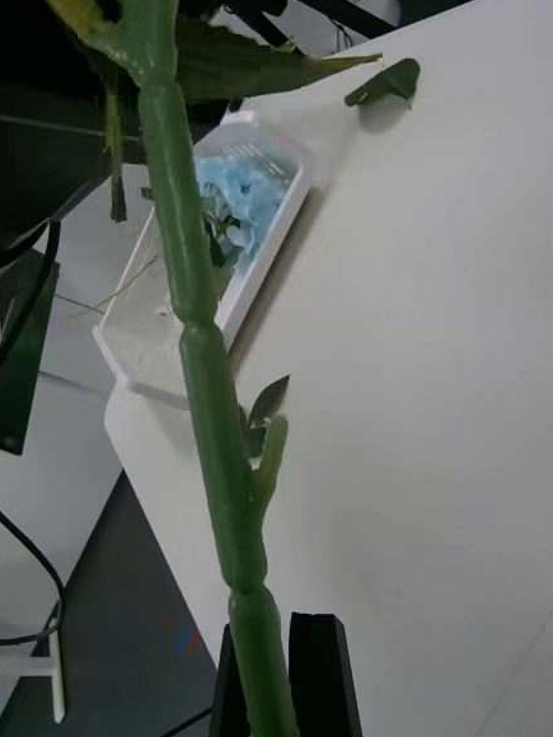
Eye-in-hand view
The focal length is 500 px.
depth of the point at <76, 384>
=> 244.1 centimetres
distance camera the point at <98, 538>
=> 289.6 centimetres
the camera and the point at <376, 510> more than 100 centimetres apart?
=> No
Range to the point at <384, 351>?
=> 45.5 centimetres
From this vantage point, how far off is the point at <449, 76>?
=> 51.4 centimetres
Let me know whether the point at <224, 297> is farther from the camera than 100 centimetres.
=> No
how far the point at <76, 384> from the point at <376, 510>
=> 229.9 centimetres
